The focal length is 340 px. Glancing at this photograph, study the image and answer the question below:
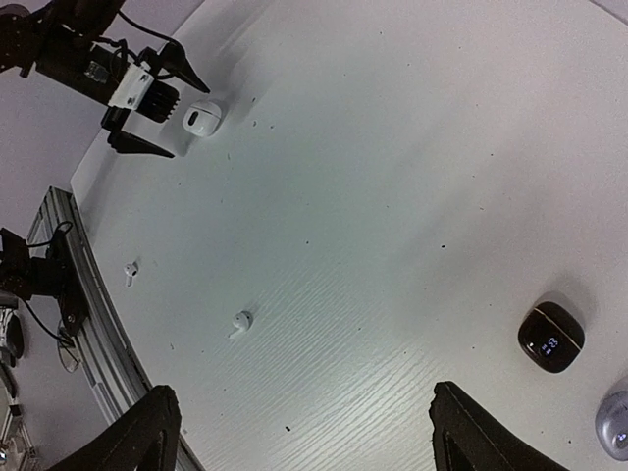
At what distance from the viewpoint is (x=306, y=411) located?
0.933 ft

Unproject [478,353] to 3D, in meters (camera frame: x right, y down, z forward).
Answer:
(0.137, 0.094, 0.235)

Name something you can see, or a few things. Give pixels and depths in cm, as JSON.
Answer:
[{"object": "black case", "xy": [550, 340], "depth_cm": 19.5}]

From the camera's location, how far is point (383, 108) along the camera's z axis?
0.31 meters

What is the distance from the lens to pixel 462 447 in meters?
0.07

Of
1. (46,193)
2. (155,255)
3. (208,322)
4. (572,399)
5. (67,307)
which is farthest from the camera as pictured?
(46,193)

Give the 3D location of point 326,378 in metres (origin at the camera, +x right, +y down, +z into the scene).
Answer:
(0.017, 0.127, 0.283)

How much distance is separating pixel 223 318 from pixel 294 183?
0.16m

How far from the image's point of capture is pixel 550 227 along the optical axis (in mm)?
227

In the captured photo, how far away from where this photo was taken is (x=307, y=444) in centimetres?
27.7

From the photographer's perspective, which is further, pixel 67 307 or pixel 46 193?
pixel 46 193

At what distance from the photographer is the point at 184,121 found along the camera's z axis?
39.3 centimetres

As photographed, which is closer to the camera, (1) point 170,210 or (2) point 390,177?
(2) point 390,177

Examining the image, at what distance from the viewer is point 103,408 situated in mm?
382

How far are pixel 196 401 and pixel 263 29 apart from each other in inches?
18.79

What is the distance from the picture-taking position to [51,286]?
0.44 meters

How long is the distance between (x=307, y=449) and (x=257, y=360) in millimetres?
102

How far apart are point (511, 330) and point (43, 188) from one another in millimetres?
764
